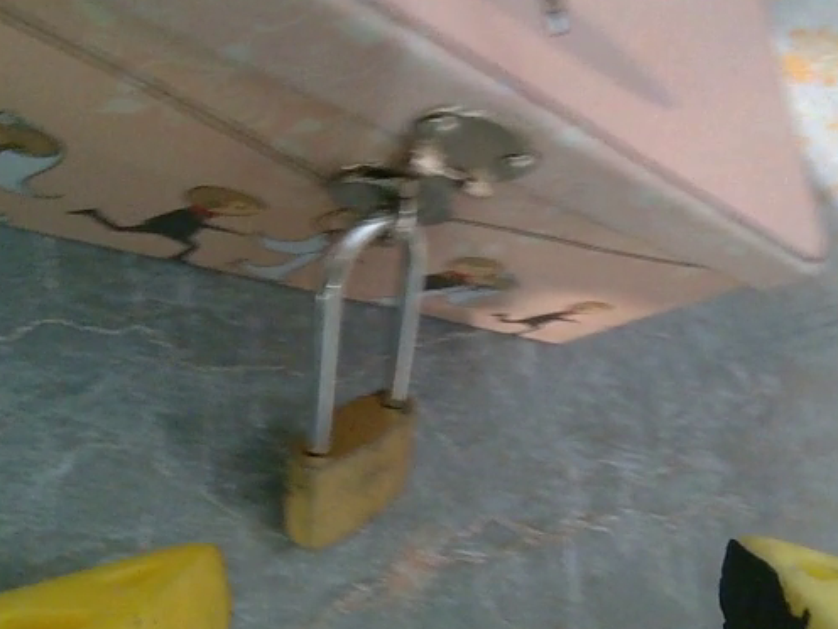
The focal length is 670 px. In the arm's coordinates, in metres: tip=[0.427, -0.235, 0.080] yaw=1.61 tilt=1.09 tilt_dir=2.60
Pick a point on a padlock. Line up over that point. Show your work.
Padlock: pixel (348, 469)
Spot straight below the gripper: (251, 582)
Offset right in the picture ≈ 0.006 m
Offset up in the picture ≈ 0.022 m
Picture right, in the arm's axes = (cos(yaw), sin(yaw)) = (cos(1.61), sin(1.61)) = (-0.039, 0.999)
Picture up, in the arm's axes = (-sin(yaw), cos(yaw)) = (-0.999, -0.039)
Move = offset right · picture right + offset up · picture up = 0.006 · (-0.039, 0.999) + 0.022 · (-0.999, -0.039) = (-0.022, 0.005) m
New position = tip + move = (0.427, -0.235) + (-0.022, 0.005) = (0.405, -0.230) m
Distance to move = √((-0.022)² + 0.005²) = 0.023 m
Lined up before the move (within 0.02 m)? 0.023 ≥ 0.02, so no
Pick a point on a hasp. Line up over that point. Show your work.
Hasp: pixel (463, 149)
Spot straight below the gripper: (251, 582)
Offset right in the picture ≈ -0.015 m (measured parallel to the ground, though from here the point appears right of the landing spot)
Offset up in the picture ≈ 0.059 m
Picture right, in the arm's axes = (cos(yaw), sin(yaw)) = (cos(1.61), sin(1.61)) = (-0.039, 0.999)
Picture up, in the arm's axes = (-sin(yaw), cos(yaw)) = (-0.999, -0.039)
Move = offset right · picture right + offset up · picture up = -0.015 · (-0.039, 0.999) + 0.059 · (-0.999, -0.039) = (-0.058, -0.017) m
New position = tip + move = (0.427, -0.235) + (-0.058, -0.017) = (0.369, -0.252) m
Distance to move = √((-0.058)² + (-0.017)²) = 0.060 m
Lined up before the move (within 0.02 m)? 0.060 ≥ 0.02, so no
